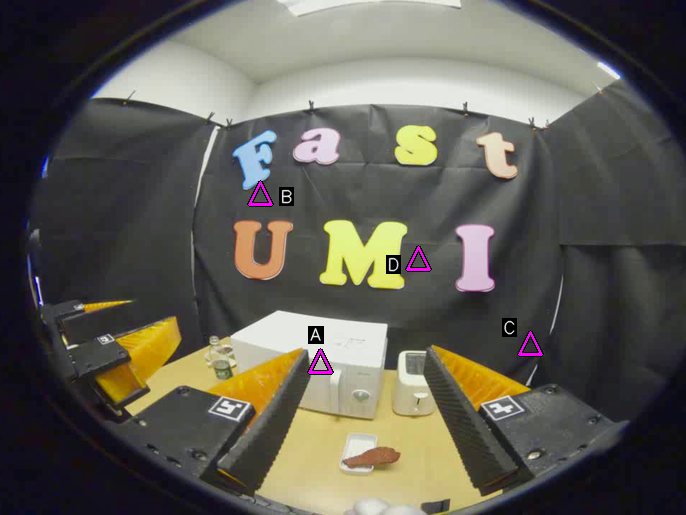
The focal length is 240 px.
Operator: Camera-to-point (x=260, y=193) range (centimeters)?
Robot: 104.9
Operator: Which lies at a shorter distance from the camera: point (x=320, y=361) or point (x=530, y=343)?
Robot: point (x=320, y=361)
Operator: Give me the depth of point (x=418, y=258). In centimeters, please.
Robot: 89.8
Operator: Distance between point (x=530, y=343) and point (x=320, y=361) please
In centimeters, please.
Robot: 97.4
